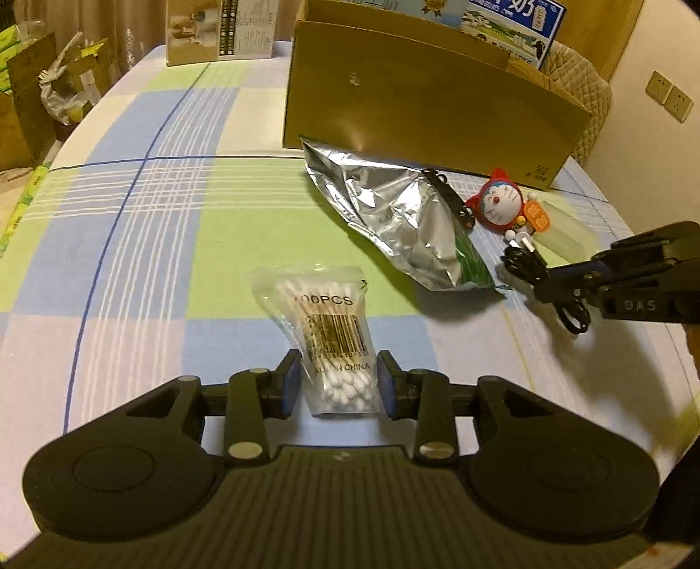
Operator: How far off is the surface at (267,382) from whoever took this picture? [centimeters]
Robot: 10.1cm
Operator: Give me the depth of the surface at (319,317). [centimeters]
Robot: 16.1cm
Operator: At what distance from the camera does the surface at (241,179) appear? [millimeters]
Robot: 258mm
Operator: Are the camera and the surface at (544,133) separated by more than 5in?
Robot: yes
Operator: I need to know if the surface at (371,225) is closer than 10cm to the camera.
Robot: no
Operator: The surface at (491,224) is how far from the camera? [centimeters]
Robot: 27.4cm
